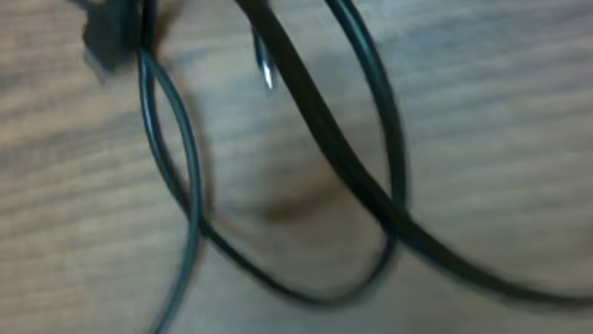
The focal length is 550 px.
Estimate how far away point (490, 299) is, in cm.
20.3
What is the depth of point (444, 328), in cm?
20.6
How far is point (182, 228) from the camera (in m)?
0.208
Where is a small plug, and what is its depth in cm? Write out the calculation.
Position in the image: (110, 31)
Edges: (85, 54), (136, 14)
Size in pixels = sqrt((136 - 85)^2 + (54 - 14)^2) = 65 px
Real size ≈ 2.4 cm
Distance = focal length * real size / size in pixels = 550 * 2.4 / 65 = 20.3 cm
